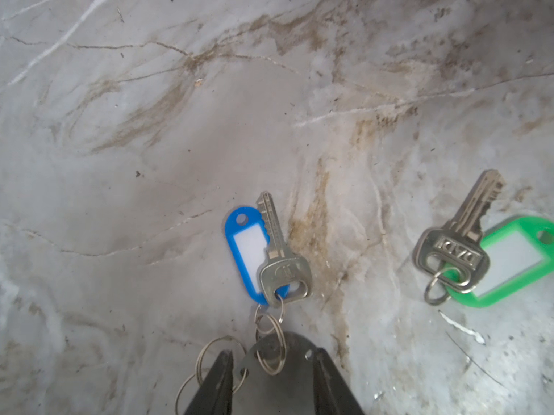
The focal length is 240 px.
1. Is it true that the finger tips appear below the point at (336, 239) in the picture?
Yes.
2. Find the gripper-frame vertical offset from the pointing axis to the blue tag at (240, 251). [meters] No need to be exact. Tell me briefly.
You'd move 0.02 m up.
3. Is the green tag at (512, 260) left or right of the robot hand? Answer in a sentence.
Aligning the TCP with the green tag at (512, 260) requires a shift to the right.
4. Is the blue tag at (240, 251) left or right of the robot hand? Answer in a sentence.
Aligning the TCP with the blue tag at (240, 251) requires a shift to the left.
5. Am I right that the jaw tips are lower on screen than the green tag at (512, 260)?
Yes.
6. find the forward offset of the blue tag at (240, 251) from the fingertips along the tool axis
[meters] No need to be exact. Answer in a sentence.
The remaining forward travel before the fingers are even with the blue tag at (240, 251) is 0.05 m.
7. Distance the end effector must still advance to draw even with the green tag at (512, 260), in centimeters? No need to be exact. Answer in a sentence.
The approach depth from the fingertips to the green tag at (512, 260) is about 2 cm.
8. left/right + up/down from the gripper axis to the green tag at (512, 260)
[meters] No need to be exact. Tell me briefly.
You'd move 0.10 m to the right and 0.03 m up.
